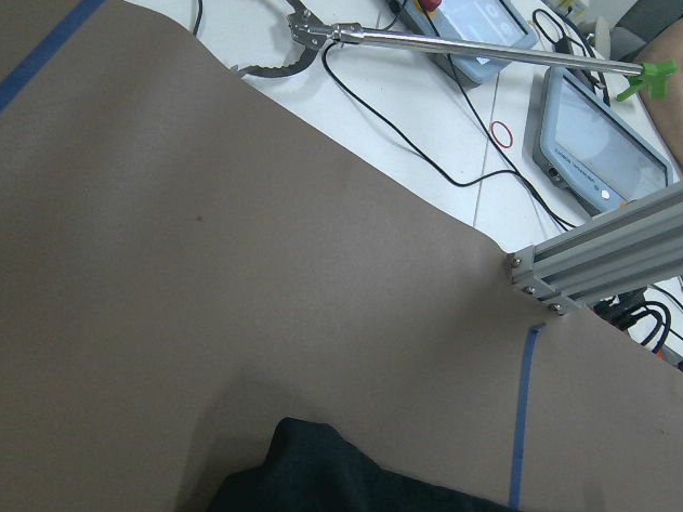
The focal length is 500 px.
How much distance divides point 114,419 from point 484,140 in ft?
1.877

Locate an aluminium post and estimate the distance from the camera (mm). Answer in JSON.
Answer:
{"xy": [602, 257], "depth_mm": 373}

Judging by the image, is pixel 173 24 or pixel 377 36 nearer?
pixel 173 24

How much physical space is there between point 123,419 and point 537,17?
93.8 centimetres

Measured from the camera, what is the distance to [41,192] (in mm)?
263

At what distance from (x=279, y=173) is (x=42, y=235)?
0.488 ft

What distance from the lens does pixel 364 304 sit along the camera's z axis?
0.344m

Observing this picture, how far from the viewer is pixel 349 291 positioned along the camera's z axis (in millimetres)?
341

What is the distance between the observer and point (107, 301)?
261mm

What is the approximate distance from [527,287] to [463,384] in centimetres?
11.1

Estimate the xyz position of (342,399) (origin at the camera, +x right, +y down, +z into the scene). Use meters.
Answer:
(0.001, 0.089, 0.310)

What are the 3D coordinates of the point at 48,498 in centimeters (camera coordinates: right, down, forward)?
(-12.9, 10.7, 21.9)

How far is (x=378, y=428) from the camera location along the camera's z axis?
316mm

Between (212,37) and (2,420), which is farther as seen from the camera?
(212,37)

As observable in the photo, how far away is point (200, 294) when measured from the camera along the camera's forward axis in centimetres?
28.7

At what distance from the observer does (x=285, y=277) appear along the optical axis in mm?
320

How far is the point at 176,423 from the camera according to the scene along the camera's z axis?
0.257 metres

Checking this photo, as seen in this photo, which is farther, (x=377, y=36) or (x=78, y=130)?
(x=377, y=36)
